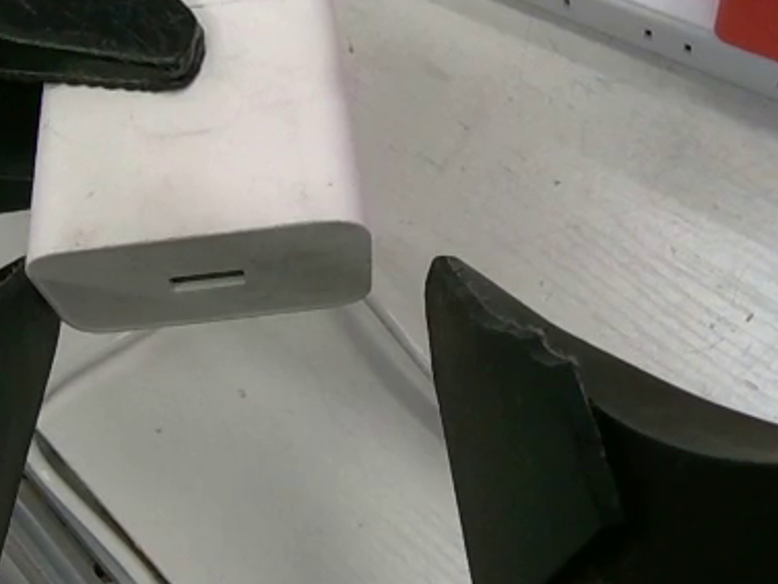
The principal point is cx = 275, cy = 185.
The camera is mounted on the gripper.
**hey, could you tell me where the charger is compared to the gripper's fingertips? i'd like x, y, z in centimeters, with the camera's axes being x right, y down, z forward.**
[-0.5, -1.4, -2.5]

